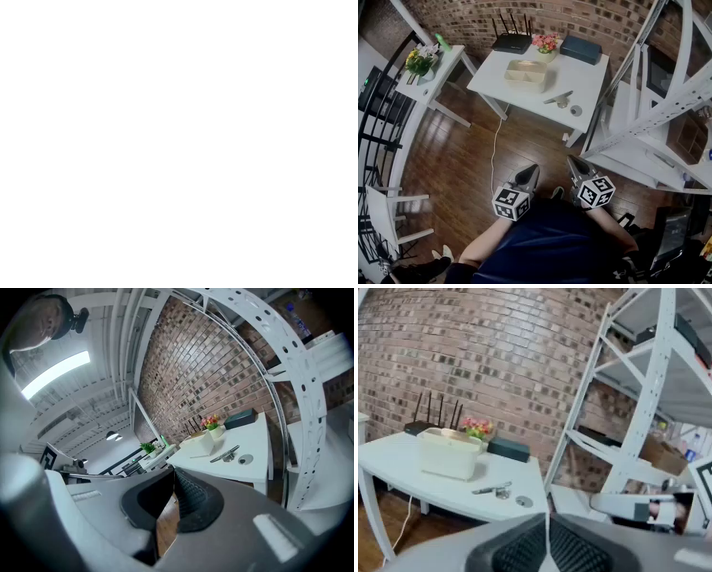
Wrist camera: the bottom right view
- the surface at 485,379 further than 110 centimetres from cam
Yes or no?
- No.
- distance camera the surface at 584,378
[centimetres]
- Around 84.3 centimetres.
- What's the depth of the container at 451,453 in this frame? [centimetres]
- Around 41.0 centimetres.
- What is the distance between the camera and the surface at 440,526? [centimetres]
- Depth: 72.7 centimetres.
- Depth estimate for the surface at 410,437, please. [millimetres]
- 606 millimetres, roughly.
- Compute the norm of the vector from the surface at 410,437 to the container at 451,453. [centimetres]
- roughly 42.0 centimetres
